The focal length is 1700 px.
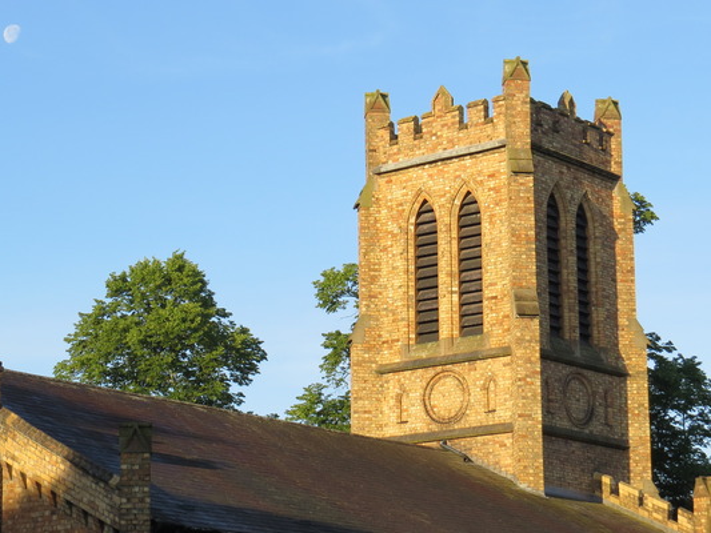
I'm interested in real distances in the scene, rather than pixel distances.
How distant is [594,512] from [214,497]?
15.1 m

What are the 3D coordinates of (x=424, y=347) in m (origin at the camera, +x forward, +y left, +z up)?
(44.08, -1.80, -2.09)

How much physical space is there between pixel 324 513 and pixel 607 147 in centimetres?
1973

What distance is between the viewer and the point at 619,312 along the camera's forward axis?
45922 millimetres

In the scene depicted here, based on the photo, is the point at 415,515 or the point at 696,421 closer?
the point at 415,515

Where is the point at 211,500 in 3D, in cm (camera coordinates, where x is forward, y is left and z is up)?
(2852, 242, -393)

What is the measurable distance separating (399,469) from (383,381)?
7242mm

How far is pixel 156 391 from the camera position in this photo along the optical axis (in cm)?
4801

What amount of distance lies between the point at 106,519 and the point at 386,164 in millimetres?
21650

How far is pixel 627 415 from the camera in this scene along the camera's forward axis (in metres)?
45.2

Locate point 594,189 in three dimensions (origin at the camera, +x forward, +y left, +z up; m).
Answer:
(46.26, -6.49, 2.08)

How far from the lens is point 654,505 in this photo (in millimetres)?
42425

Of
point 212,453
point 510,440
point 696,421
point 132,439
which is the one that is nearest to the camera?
point 132,439

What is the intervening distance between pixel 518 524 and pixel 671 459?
15793 mm

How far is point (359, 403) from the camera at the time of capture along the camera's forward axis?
4413 centimetres

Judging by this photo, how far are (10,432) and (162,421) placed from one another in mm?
5780

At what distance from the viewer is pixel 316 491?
32.3 metres

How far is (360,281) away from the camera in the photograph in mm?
45379

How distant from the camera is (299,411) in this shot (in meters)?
50.7

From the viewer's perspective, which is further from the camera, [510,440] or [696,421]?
[696,421]

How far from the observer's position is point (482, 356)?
42.6 m

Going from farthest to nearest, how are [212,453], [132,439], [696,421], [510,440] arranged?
[696,421], [510,440], [212,453], [132,439]

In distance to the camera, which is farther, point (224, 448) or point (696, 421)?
point (696, 421)
